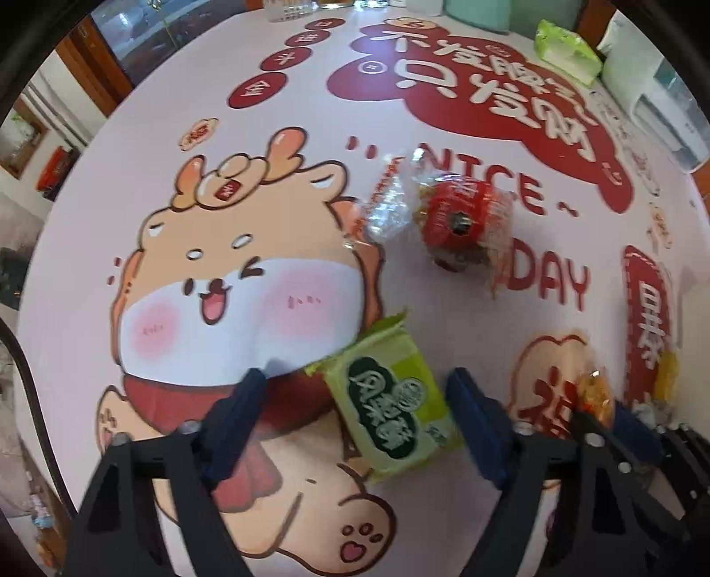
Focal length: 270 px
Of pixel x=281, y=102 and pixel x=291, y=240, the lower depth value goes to pixel x=291, y=240.
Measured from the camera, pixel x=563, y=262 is 130 mm away.
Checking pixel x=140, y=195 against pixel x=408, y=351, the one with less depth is pixel x=408, y=351.
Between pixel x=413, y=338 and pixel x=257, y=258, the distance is 89 mm.
